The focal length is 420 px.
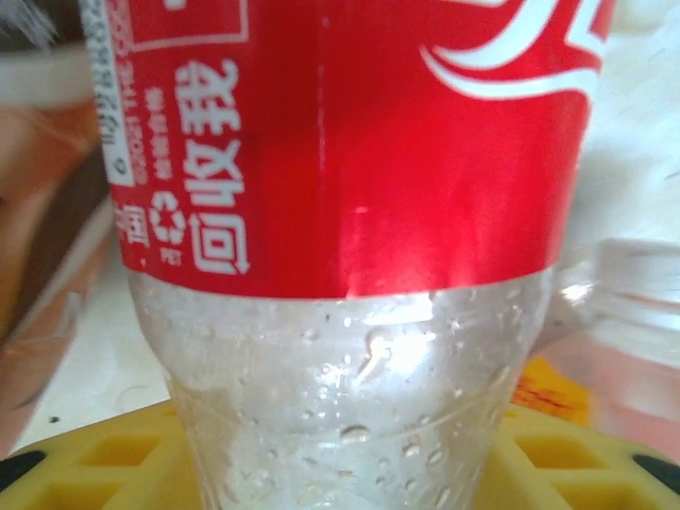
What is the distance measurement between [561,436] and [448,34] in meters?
0.066

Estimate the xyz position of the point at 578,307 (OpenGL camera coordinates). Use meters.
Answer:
(0.086, -0.017, -0.145)

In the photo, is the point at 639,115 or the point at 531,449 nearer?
the point at 531,449

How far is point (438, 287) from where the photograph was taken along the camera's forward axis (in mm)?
54

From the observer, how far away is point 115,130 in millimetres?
56

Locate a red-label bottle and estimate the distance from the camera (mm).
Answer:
(351, 202), 48 mm

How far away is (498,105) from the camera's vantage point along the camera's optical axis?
0.050 meters

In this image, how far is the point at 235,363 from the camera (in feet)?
0.180

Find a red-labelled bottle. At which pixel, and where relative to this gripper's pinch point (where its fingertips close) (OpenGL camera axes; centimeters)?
(351, 159), offset (0.1, 4.5, 4.7)

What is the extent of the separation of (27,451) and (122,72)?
0.191 ft

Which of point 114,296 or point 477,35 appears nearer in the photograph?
point 477,35

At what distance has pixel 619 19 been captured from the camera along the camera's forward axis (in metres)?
0.129

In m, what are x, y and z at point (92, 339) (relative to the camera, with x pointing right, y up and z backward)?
(-0.080, -0.027, -0.138)

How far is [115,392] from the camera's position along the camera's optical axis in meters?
0.143

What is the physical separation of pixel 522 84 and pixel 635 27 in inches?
4.69

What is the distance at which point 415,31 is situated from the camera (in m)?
0.045

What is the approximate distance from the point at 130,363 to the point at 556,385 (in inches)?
5.91

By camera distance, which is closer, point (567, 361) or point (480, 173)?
point (480, 173)

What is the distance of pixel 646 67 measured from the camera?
0.435ft
